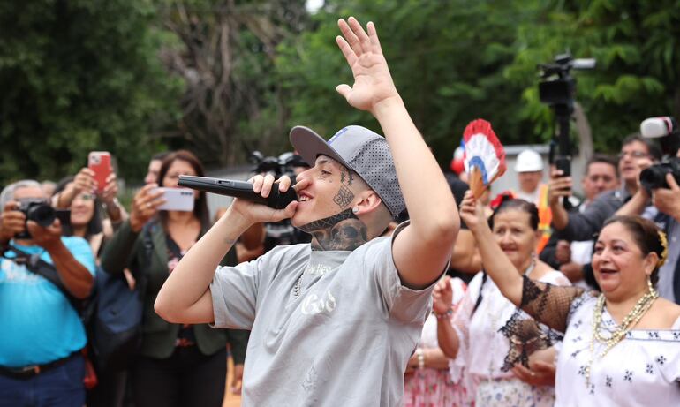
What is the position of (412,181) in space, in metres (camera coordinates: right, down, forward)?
(0.19, -0.06, 2.21)

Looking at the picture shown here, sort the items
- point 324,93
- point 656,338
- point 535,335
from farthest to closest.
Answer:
point 324,93 > point 535,335 > point 656,338

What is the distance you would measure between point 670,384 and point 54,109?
54.7 feet

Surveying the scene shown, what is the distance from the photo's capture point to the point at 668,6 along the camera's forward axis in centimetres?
1117

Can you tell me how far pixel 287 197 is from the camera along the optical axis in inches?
103

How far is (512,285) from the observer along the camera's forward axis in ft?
12.5

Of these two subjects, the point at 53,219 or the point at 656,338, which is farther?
the point at 53,219

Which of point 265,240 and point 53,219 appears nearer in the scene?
point 53,219

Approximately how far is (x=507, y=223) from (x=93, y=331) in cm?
262

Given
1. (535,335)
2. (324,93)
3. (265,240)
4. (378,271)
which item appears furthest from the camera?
(324,93)

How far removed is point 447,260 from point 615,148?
36.8 feet

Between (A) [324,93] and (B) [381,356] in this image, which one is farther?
(A) [324,93]

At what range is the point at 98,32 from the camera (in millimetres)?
17891

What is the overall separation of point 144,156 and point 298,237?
50.7ft

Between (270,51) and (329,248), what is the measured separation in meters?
23.0

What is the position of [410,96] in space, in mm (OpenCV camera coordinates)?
(1496, -2278, 17578)

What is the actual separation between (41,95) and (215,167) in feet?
30.3

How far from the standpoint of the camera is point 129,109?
19062mm

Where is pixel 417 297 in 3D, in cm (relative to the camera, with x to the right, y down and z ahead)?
(22, 27, 234)

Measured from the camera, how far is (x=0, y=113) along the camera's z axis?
1775 centimetres

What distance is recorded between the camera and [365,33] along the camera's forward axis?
7.65 ft

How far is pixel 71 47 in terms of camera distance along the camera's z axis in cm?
1800

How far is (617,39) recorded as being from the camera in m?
11.9
